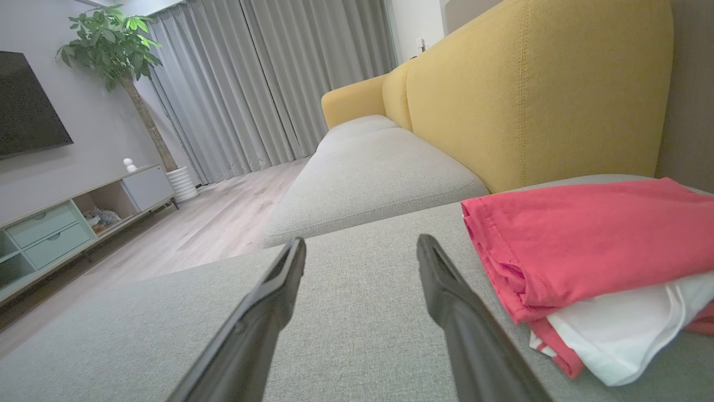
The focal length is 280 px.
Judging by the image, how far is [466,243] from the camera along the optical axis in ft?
1.034

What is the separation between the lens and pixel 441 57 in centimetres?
83.3

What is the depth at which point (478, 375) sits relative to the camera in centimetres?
5.9

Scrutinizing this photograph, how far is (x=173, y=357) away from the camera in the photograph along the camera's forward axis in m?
0.274

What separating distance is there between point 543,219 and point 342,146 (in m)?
1.150

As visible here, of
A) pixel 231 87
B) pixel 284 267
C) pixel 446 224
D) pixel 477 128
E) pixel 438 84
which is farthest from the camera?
pixel 231 87

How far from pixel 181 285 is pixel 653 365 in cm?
53.1

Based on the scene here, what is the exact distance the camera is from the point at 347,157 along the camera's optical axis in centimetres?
102.0

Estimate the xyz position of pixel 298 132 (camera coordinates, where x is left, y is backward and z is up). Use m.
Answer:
(0.775, -3.570, 1.183)

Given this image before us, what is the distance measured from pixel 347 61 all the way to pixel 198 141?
215.3 cm

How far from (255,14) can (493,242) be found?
3.877 m

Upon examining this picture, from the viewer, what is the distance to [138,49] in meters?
2.465

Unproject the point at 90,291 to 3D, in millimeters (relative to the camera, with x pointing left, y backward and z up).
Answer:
(1516, -1500, -387)

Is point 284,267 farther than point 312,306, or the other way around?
point 312,306

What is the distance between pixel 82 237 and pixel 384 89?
2.547 m

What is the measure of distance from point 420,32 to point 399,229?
217.0 centimetres

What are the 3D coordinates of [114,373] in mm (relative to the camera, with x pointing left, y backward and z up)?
(254, -275, -158)

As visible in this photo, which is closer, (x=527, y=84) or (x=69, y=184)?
(x=527, y=84)

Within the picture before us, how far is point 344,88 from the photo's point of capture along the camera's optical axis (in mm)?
2701

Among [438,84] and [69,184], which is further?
[69,184]

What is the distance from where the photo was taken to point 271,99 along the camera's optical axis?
11.143 ft

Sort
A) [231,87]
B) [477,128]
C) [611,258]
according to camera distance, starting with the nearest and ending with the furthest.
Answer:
[611,258], [477,128], [231,87]

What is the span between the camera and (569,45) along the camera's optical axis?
0.434 m
